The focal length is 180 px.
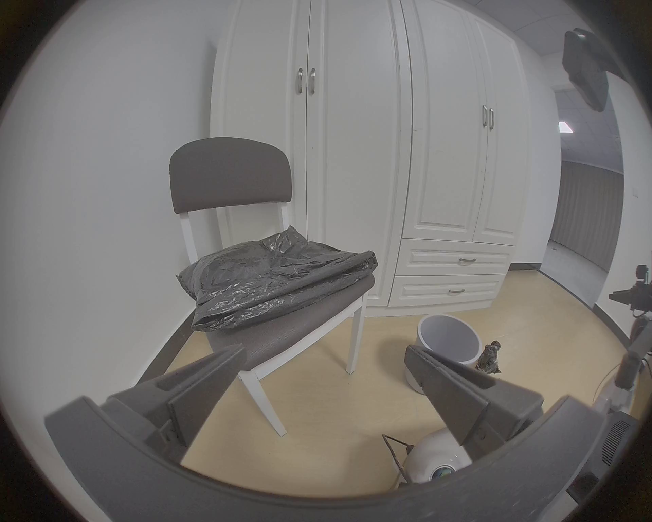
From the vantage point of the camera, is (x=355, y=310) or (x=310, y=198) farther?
(x=310, y=198)

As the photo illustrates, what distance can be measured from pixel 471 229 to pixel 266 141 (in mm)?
980

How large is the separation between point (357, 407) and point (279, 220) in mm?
729

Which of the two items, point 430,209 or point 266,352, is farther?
point 430,209

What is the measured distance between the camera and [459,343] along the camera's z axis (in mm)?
513

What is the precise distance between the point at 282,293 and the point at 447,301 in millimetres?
983

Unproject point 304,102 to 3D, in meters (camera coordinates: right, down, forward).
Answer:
(-0.074, -0.577, 0.500)

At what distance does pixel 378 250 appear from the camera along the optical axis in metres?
0.742

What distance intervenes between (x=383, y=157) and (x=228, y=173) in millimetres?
536

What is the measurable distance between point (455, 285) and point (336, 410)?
837 millimetres

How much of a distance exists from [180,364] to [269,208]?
798 mm

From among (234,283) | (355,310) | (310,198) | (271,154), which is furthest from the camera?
(310,198)

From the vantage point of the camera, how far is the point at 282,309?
265 mm

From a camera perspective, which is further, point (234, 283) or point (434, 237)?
point (434, 237)

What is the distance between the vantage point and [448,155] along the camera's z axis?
1.835 ft

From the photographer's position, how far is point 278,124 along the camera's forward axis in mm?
536

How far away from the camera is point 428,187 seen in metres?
0.621

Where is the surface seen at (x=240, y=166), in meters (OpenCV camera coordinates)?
(-0.248, -0.279, 0.447)

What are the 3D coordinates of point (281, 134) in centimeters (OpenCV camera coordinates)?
(-16.0, -46.8, 55.2)

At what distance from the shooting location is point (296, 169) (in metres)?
0.610

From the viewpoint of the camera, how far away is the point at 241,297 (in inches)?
9.03

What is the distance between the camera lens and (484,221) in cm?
66.5

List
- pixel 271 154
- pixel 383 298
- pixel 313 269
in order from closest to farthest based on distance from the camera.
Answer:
1. pixel 313 269
2. pixel 271 154
3. pixel 383 298
